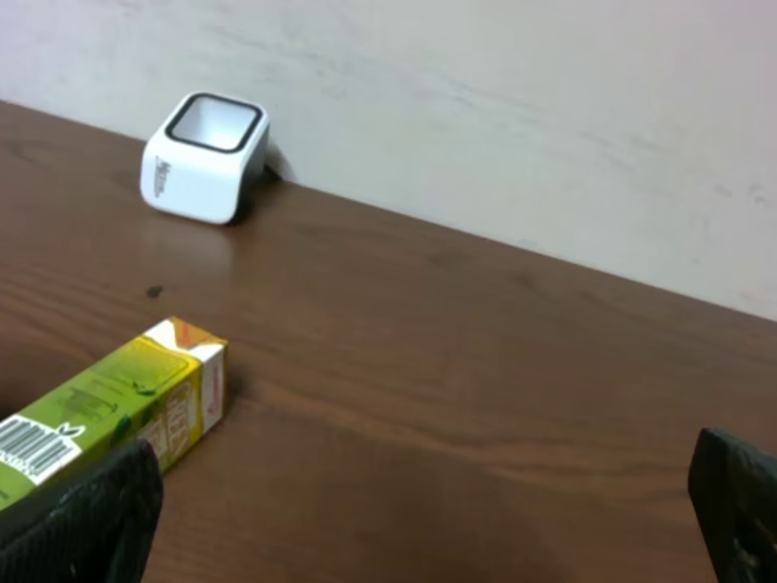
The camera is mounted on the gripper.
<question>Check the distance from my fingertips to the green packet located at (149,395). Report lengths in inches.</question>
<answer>Around 7.0 in to the green packet located at (149,395).</answer>
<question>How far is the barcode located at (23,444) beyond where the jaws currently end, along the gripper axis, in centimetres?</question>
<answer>7.9 cm.</answer>
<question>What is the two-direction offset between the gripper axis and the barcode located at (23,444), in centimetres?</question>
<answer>The sideways and vertical offset from the gripper's axis to the barcode located at (23,444) is 14.6 cm to the left and 6.2 cm down.</answer>
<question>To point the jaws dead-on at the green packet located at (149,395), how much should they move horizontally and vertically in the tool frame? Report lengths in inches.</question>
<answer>The in-plane displacement from the gripper axis to the green packet located at (149,395) amounts to 4.6 in to the left and 2.6 in down.</answer>
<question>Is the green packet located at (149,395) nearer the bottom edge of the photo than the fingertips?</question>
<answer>No.</answer>
